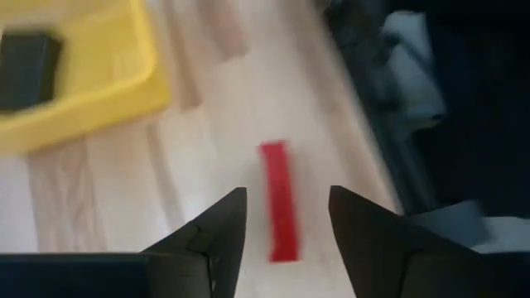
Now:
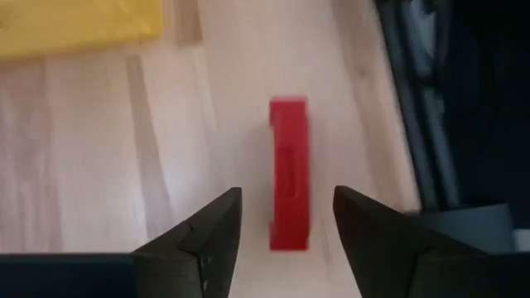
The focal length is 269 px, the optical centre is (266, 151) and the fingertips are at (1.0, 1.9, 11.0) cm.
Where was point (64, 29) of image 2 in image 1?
[98, 112]
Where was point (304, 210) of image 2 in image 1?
[296, 229]
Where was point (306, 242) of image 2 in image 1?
[301, 254]
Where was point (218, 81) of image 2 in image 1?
[218, 133]
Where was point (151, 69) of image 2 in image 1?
[165, 131]
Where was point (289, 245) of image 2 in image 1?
[285, 257]
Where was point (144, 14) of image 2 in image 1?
[155, 93]
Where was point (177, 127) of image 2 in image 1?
[190, 173]
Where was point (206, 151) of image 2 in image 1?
[214, 189]
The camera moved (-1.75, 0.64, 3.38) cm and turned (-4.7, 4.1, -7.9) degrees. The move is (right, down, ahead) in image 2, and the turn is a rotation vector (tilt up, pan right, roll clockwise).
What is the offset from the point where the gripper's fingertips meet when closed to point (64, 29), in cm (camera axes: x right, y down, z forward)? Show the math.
Same point in image 1: (98, 112)
Lens distortion: small
With the camera's turn undone = (98, 112) rotated by (4.7, -4.1, 7.9) degrees = (75, 61)
Shift in y = 61 − 29 = 32 px
Pixels from centre = 61 − 151 = -90 px
Depth = (focal length × move down − pixels from centre × move ahead) / shift = (269 × 0.64 − (-90) × 3.38) / 32 = (172.16 − (-304.2)) / 32 = 476.36 / 32 = 14.9 cm
Right of the camera ≈ -11.4 cm
Down from the camera ≈ -6.9 cm
From the fingertips = (right, down, depth) − fingertips = (-11.4, -6.9, 14.9) − (1.0, 1.9, 11.0) = (-12.4, -8.8, 3.9) cm
Would the fingertips close on that exact spot? no
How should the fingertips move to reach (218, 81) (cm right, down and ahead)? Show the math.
Same point in image 1: (218, 133)
Lens distortion: small
With the camera's turn undone = (218, 133) rotated by (4.7, -4.1, 7.9) degrees = (202, 102)
Shift in y = 102 − 81 = 21 px
Pixels from centre = 102 − 151 = -49 px
Depth = (focal length × move down − pixels from centre × move ahead) / shift = (269 × 0.64 − (-49) × 3.38) / 21 = (172.16 − (-165.62)) / 21 = 337.78 / 21 = 16.1 cm
Right of the camera = (x − centre x) × depth / focal length = (218 − 266) × 16.1 / 269 = -2.9 cm
Down from the camera = (y − centre y) × depth / focal length = (81 − 151) × 16.1 / 269 = -4.2 cm
From the fingertips = (right, down, depth) − fingertips = (-2.9, -4.2, 16.1) − (1.0, 1.9, 11.0) = (-3.9, -6.1, 5.1) cm
Would the fingertips close on that exact spot? no
